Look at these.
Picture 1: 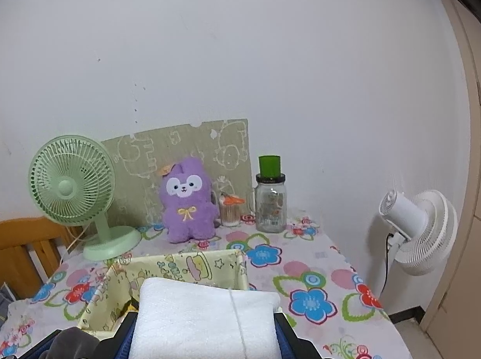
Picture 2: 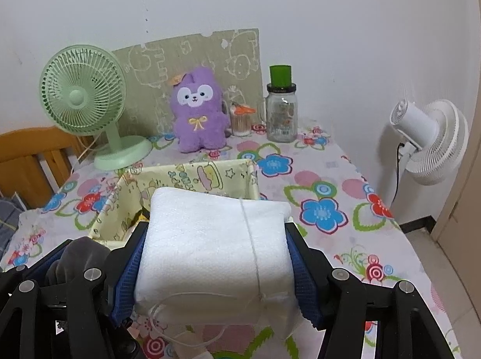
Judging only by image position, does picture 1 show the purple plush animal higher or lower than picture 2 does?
lower
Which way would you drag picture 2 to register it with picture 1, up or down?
down
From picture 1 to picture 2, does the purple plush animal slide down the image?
no
